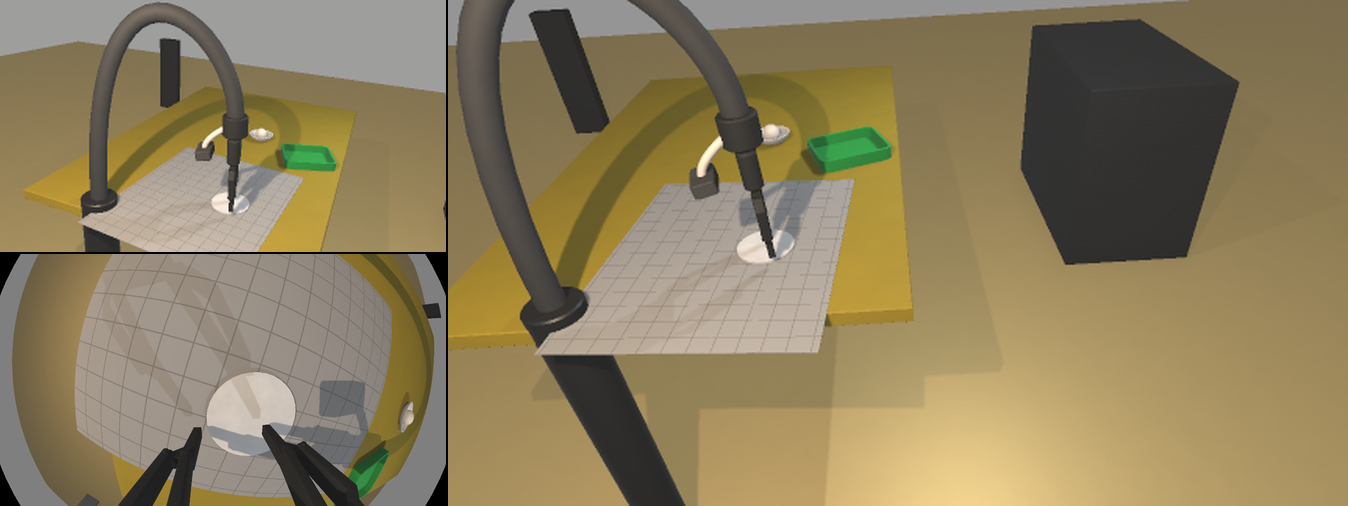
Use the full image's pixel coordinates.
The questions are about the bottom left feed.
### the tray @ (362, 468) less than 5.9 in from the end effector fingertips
No

